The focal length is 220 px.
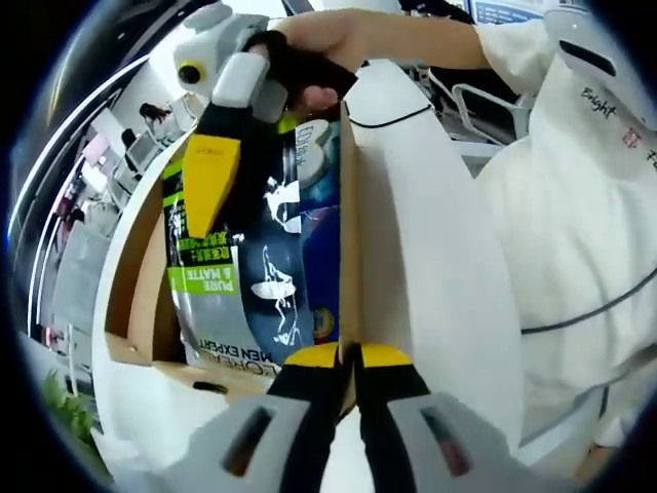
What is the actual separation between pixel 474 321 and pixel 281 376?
0.499 ft

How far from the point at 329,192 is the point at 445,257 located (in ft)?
0.380

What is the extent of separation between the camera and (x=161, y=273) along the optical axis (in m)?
0.136

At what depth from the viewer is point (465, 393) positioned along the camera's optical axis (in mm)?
123

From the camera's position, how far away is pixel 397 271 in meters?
0.186

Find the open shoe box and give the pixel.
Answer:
[349, 257]

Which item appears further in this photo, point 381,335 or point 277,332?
point 381,335

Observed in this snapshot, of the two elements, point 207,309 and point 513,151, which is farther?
point 513,151

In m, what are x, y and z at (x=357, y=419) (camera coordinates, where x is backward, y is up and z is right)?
(-0.135, -0.137, 0.012)

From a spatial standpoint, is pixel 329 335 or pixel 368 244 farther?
pixel 368 244

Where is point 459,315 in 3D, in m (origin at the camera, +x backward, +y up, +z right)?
(-0.154, -0.055, 0.095)

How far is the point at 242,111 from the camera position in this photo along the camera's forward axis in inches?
3.12

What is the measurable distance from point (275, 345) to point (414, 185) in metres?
0.205

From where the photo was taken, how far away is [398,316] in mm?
168

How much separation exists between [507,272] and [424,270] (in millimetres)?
83

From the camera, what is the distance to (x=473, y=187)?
0.670 feet

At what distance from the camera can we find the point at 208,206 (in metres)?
0.082

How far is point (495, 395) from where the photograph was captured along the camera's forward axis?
11.3 centimetres
